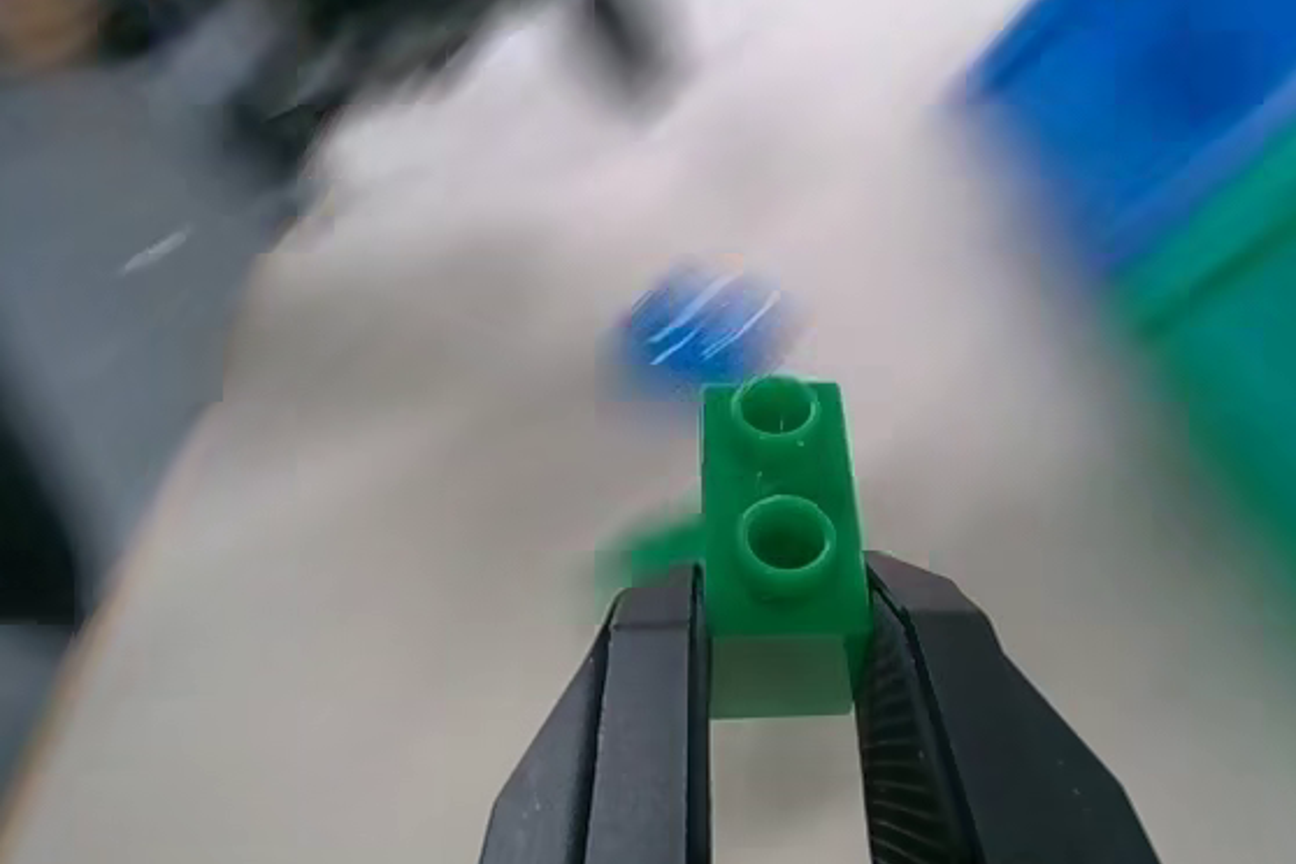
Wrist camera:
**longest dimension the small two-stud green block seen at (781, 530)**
4 cm

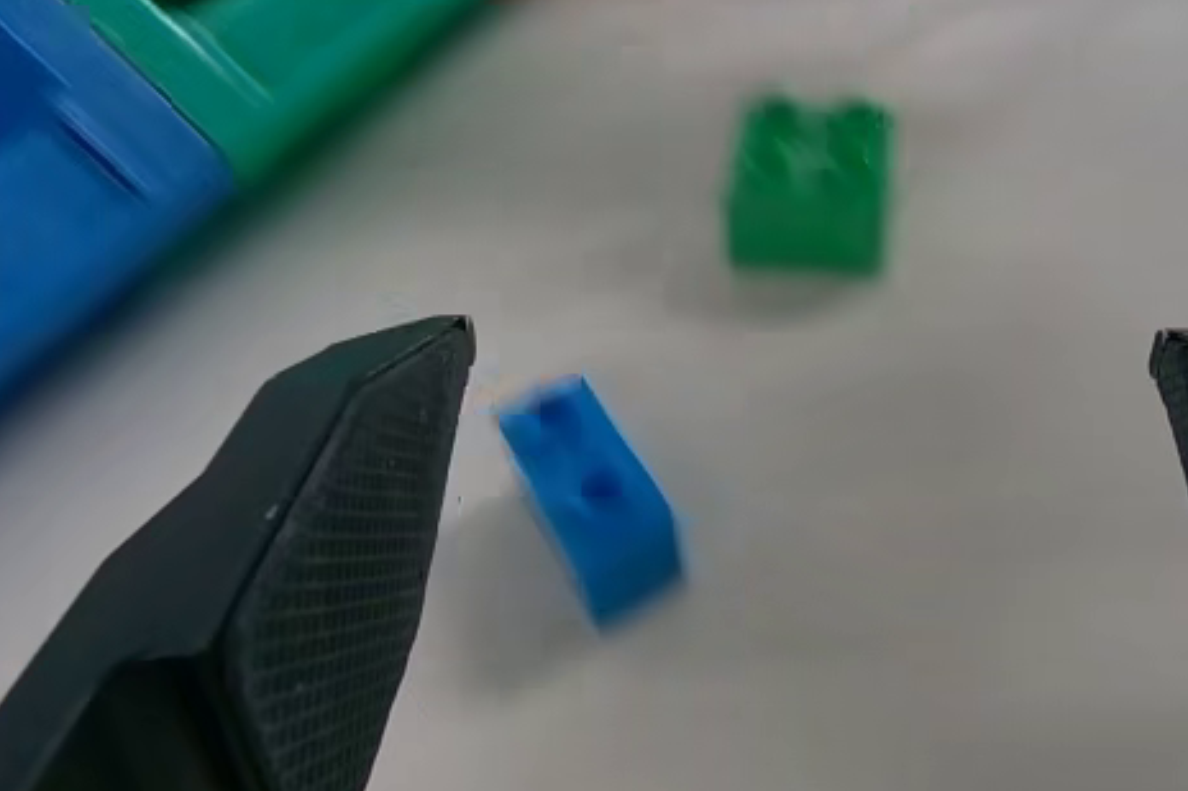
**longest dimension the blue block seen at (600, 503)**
4 cm

